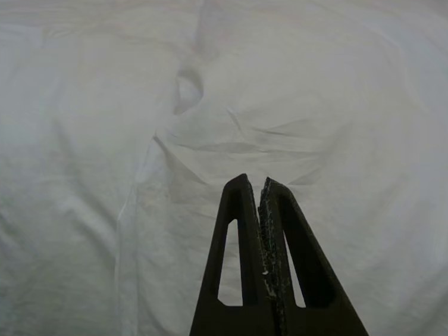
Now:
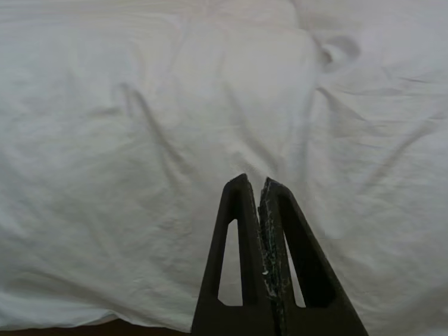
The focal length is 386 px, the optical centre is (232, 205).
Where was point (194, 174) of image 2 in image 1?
[18, 235]
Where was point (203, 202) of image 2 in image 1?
[34, 270]
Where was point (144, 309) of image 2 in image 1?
out of view
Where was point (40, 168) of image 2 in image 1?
out of view
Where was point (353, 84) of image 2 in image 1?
[192, 136]
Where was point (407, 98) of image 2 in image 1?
[262, 156]
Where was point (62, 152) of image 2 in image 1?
out of view
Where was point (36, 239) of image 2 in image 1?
out of view
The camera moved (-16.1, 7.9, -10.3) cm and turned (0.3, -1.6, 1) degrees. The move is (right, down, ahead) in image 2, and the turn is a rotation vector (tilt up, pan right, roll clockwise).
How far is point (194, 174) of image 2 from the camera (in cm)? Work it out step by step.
Match in image 1: (18, 235)
Lens distortion: small
Without the rotation = (18, 235) rotated by (-0.3, 1.6, -1) degrees = (32, 240)
Disparity in x = 32 - 194 = -162 px
Pixels from centre = 32 - 232 = -200 px
Depth = (focal length · move right - pixels from centre · move ahead) / disparity = (386 · (-16.1) - (-200) · (-10.3)) / (-162) = (-6214.6 - 2060) / (-162) = -8274.6 / (-162) = 51.1 cm
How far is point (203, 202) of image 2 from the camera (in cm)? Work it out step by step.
Match in image 1: (34, 270)
Lens distortion: small
Without the rotation = (34, 270) rotated by (-0.3, 1.6, -1) degrees = (48, 274)
Disparity in x = 48 - 203 = -155 px
Pixels from centre = 48 - 232 = -184 px
Depth = (focal length · move right - pixels from centre · move ahead) / disparity = (386 · (-16.1) - (-184) · (-10.3)) / (-155) = (-6214.6 - 1895.2) / (-155) = -8109.8 / (-155) = 52.3 cm
